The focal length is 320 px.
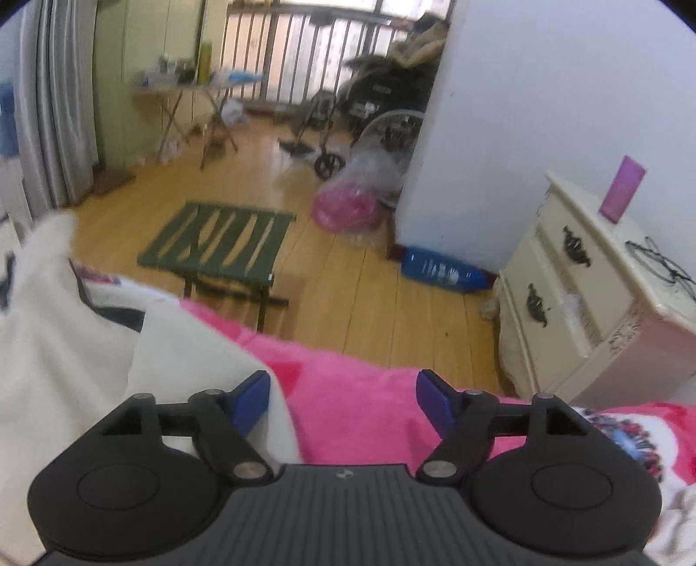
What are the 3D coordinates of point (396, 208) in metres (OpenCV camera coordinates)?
(0.180, -0.341, 1.166)

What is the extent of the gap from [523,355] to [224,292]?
2.593 feet

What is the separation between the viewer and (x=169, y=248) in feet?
1.90

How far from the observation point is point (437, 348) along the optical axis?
2.910 ft

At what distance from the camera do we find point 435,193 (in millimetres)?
952

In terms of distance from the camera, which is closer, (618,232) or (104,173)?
(618,232)

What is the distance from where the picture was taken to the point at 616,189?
482 millimetres

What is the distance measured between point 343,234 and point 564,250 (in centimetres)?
79.8

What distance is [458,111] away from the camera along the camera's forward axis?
767mm

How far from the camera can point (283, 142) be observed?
152.2 centimetres

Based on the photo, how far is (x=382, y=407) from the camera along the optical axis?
207 millimetres

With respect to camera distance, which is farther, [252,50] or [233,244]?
[252,50]

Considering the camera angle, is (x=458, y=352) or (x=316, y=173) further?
(x=316, y=173)

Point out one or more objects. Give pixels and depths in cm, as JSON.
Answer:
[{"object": "pink floral blanket", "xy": [361, 392], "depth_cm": 21.4}, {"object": "stool", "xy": [218, 248], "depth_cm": 59.7}, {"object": "nightstand", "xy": [587, 296], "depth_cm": 49.2}, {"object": "floor", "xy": [370, 301], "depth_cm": 97.4}]

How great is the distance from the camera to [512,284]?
31.54 inches

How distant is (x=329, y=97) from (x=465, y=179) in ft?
2.69

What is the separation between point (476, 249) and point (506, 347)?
38.5 cm

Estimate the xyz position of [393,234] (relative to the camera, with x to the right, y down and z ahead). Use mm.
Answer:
(166, -238, 1152)
